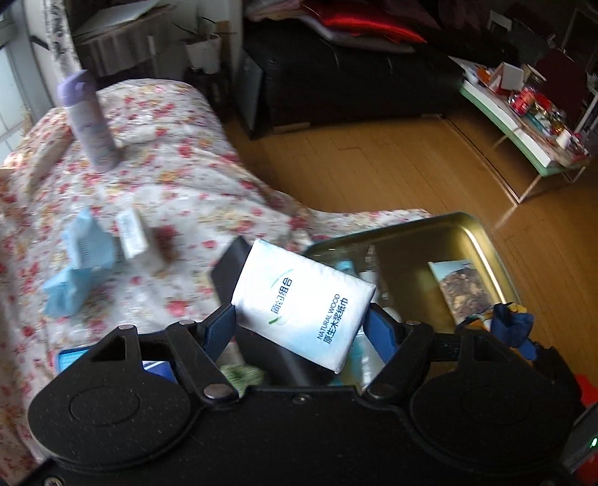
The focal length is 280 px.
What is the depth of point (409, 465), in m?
0.037
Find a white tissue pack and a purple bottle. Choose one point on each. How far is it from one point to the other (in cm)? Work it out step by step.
White tissue pack: pixel (310, 307), depth ≈ 13.4 cm
Purple bottle: pixel (100, 147), depth ≈ 35.1 cm
Offset across the image ≈ 38.5 cm
Depth offset = 35.1 − 13.4 = 21.7 cm
Total distance = √(offset across the image² + depth offset²) = √(38.5² + 21.7²) = 44.2 cm
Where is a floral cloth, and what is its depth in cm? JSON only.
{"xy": [190, 184], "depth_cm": 37.3}
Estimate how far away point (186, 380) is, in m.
0.065
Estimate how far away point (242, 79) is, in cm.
95.5
